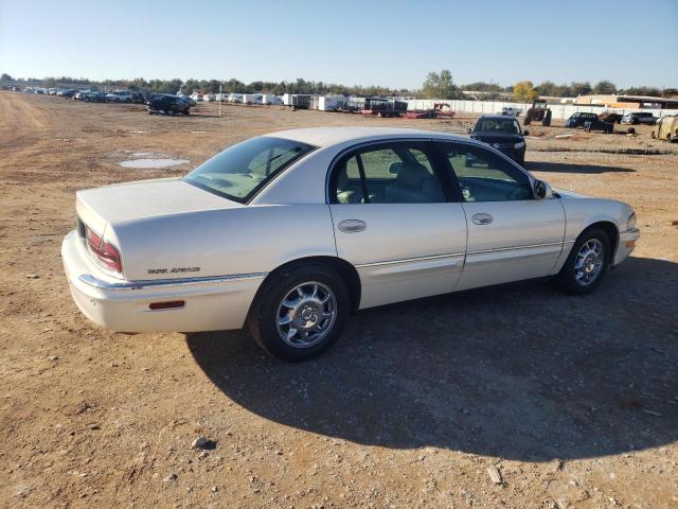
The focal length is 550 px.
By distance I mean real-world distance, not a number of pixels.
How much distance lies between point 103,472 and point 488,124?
1519cm

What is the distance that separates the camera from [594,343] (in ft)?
14.7

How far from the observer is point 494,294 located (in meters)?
5.50

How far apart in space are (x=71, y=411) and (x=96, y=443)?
1.31 feet

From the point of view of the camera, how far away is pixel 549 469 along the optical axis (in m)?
2.95

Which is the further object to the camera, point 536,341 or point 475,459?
point 536,341

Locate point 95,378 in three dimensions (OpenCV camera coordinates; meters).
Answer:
(-1.63, 0.83, 3.69)

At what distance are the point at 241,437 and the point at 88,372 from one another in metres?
1.33

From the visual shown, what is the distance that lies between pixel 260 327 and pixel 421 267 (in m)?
1.35

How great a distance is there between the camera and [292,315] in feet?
12.6

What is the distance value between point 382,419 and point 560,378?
1.43 meters

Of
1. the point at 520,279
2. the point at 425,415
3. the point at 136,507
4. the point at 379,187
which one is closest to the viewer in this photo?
the point at 136,507

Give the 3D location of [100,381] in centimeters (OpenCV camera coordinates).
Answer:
(-159, 84, 365)

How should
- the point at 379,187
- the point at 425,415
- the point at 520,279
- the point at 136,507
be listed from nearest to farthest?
1. the point at 136,507
2. the point at 425,415
3. the point at 379,187
4. the point at 520,279

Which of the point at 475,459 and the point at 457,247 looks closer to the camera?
the point at 475,459

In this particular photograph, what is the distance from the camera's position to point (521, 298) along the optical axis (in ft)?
17.7

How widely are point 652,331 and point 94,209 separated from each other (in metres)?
4.57

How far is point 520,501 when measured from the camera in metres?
2.70

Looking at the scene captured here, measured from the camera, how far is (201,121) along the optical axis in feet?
123

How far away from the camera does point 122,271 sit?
3258 mm

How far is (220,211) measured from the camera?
351cm

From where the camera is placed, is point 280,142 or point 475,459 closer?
point 475,459

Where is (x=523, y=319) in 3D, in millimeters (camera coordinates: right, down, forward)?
(1642, 579, 4875)
